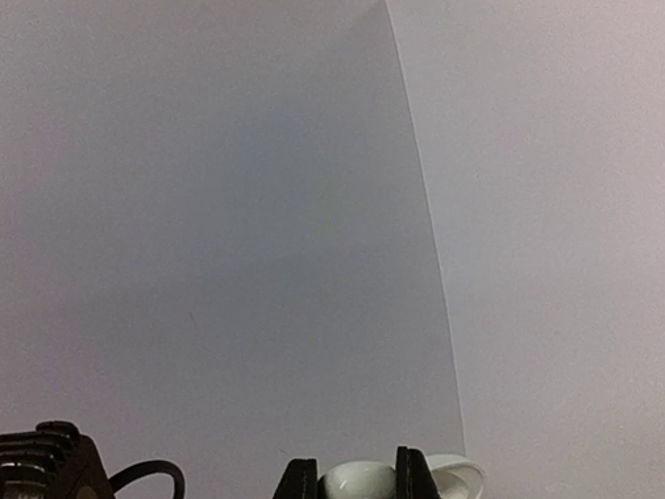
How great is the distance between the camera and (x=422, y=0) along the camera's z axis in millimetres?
650

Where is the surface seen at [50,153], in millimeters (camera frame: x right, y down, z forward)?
(-267, -90, 366)

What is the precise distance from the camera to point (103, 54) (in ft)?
1.324

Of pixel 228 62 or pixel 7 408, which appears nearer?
pixel 7 408

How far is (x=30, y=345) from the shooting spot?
13.31 inches

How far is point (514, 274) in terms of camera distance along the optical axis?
60.7 centimetres

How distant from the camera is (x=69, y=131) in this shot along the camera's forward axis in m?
0.379

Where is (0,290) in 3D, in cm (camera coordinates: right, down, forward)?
(-29.4, 3.6, 32.6)

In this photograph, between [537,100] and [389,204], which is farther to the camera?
[389,204]

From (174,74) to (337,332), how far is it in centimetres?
36.5

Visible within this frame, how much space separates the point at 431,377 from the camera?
66.5 cm

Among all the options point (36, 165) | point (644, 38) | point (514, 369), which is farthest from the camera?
point (514, 369)

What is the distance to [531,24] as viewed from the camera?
0.523m

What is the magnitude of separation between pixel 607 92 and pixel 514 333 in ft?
1.179

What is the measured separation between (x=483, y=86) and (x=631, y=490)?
0.623 m

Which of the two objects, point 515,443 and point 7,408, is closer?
point 7,408

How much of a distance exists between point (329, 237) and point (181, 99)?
0.248m

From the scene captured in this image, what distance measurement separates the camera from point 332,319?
0.559m

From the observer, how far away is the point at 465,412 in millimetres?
698

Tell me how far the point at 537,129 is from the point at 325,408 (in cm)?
45.5

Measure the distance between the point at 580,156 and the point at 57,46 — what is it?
61.7 centimetres

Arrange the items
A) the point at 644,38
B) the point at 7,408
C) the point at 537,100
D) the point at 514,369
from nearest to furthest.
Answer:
1. the point at 7,408
2. the point at 644,38
3. the point at 537,100
4. the point at 514,369

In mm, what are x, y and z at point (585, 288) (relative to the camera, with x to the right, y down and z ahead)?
(329, 52, 525)
